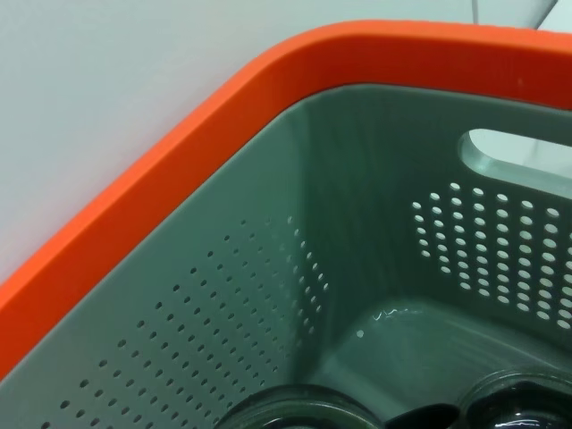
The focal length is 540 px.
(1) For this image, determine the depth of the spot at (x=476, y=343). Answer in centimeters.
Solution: about 30.6 centimeters
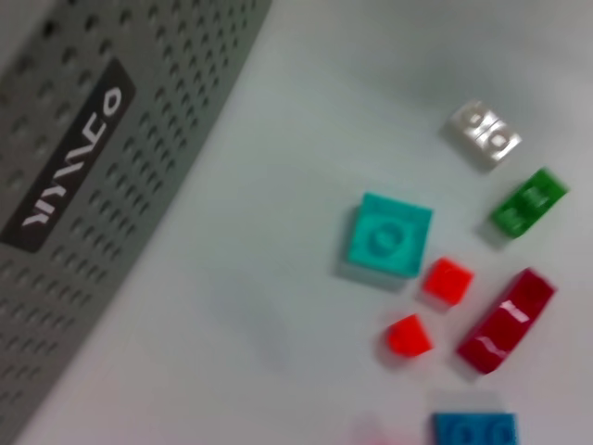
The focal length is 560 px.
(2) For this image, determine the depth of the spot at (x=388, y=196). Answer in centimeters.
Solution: about 26.4 centimeters
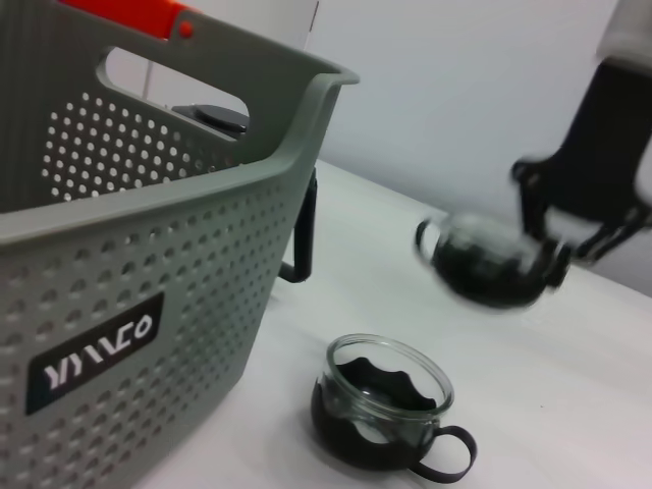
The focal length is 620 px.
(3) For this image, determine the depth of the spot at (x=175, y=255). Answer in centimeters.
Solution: about 21.9 centimeters
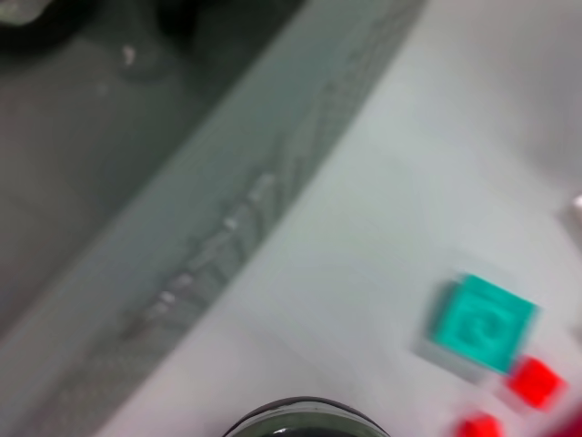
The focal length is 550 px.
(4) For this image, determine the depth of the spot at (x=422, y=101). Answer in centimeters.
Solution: about 25.4 centimeters
